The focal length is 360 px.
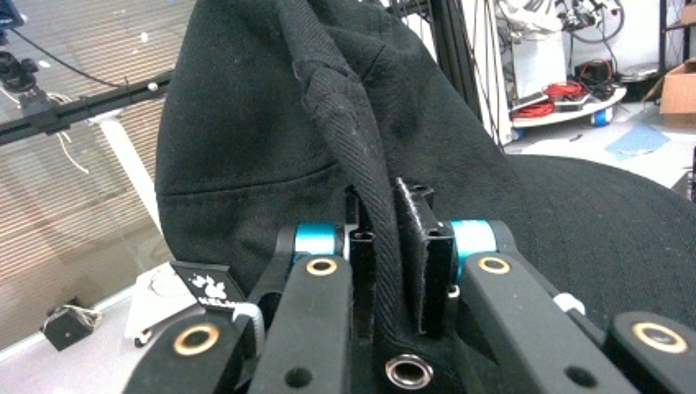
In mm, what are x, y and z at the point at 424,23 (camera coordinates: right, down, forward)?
(233, -526, 1076)

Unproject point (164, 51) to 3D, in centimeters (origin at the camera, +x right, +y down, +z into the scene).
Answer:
(-103.3, -82.2, 200.1)

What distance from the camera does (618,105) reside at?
7.631 ft

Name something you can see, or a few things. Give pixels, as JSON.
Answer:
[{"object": "black hat", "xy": [271, 123]}]

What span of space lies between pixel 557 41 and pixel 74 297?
3549 millimetres

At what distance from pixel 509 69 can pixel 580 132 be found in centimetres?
68.4

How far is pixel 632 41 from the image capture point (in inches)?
97.47

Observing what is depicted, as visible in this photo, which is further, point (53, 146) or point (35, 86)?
point (53, 146)

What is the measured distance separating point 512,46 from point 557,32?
0.291 m

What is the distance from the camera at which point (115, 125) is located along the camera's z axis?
1.689 metres

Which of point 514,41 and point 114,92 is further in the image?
point 514,41

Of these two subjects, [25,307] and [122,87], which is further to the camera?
[25,307]

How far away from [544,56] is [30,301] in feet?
11.754

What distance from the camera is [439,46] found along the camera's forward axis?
1094 millimetres

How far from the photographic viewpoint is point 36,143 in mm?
1916

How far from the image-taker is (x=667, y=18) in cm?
224.9

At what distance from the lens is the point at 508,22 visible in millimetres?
2213

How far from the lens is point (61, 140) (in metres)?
1.934
